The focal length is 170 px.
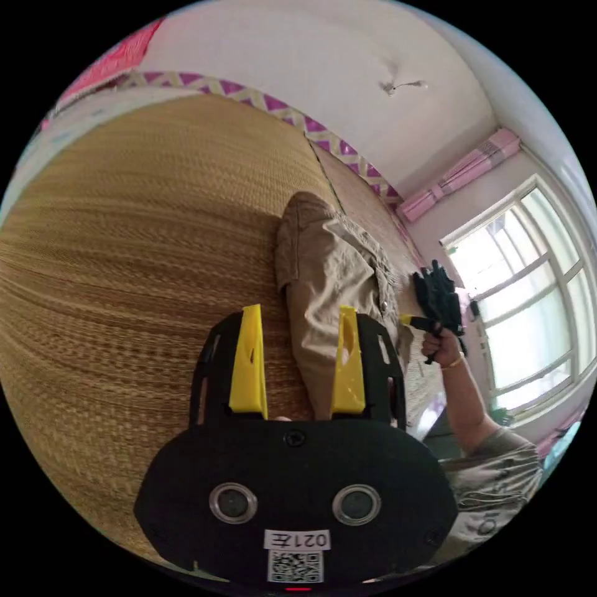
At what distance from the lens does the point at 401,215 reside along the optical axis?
2.02 meters

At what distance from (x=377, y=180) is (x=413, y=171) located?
1.753 feet

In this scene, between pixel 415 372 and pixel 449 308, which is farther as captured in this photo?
pixel 449 308

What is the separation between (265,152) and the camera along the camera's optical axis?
519mm

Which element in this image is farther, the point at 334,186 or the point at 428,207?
the point at 428,207

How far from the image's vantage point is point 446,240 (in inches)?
63.00

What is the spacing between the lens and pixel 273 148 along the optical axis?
1.911 feet

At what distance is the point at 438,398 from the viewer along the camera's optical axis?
2.020ft

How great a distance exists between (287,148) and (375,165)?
1556mm

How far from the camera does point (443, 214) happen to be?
1572mm

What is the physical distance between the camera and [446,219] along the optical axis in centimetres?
155.1

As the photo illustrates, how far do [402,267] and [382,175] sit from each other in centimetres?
163.8

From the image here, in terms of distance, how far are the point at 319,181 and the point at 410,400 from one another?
3.043ft

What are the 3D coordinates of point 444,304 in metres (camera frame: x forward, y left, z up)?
(0.736, -0.749, -0.006)

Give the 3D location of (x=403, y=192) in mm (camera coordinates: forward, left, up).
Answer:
(1876, -1401, 1521)

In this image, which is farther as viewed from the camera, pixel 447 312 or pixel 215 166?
pixel 447 312

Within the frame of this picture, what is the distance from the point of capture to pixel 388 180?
1.74m
